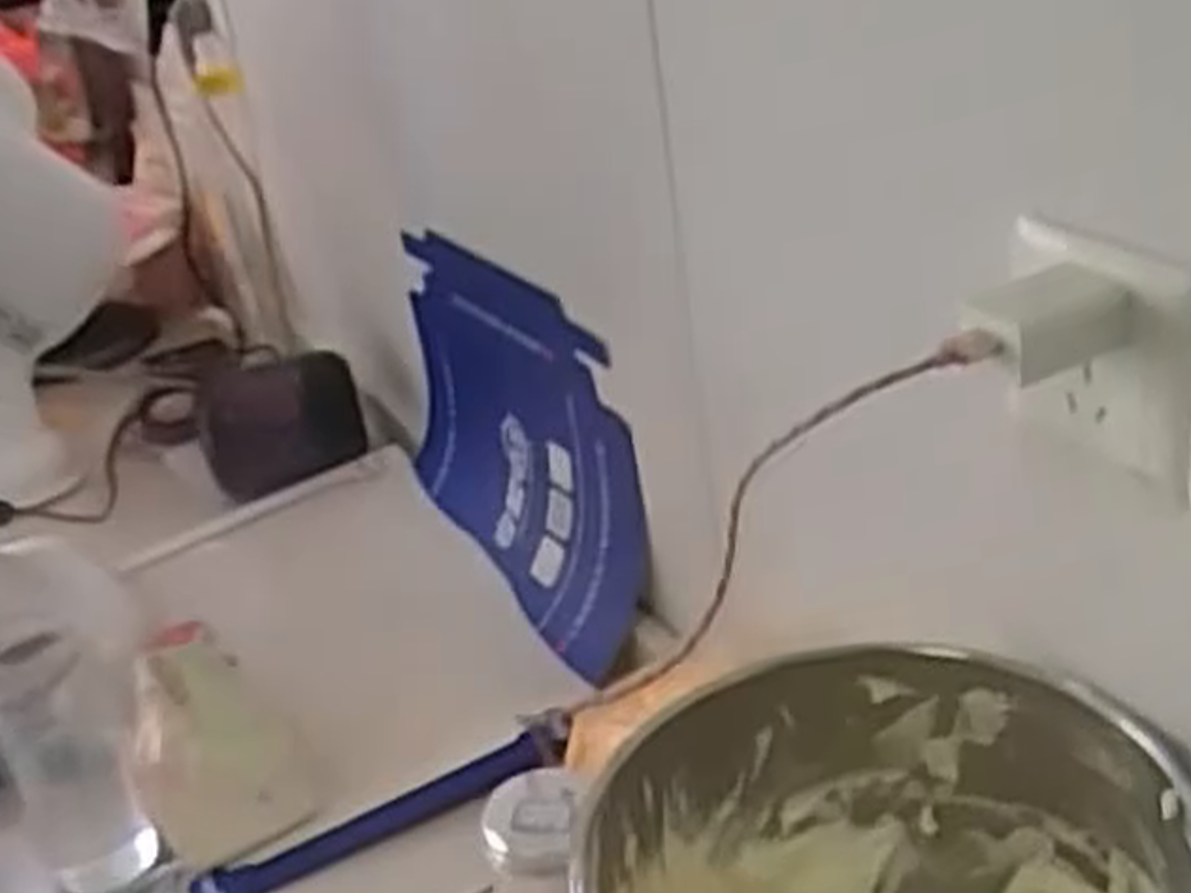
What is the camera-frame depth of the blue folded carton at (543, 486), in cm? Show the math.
Opposite edges: (404, 234), (598, 685)
Physical size across the line of sight ≈ 35.4 cm
Size in pixels = √((598 - 404)² + (685 - 234)²) = 491 px
Focal length ≈ 1500 px
Depth = focal length × physical size / size in pixels = 1500 × 35.4 / 491 = 108.1 cm
